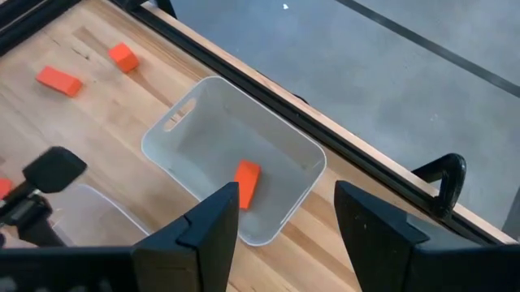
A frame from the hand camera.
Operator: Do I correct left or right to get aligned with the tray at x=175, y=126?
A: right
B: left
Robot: B
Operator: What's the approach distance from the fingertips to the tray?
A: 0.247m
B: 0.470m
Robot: A
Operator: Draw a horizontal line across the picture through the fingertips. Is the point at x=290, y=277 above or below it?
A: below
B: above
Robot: A
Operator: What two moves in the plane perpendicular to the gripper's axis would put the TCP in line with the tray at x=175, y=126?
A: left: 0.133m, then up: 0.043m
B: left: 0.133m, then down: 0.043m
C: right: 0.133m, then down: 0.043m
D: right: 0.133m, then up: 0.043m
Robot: B
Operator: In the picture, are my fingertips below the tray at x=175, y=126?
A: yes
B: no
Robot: A
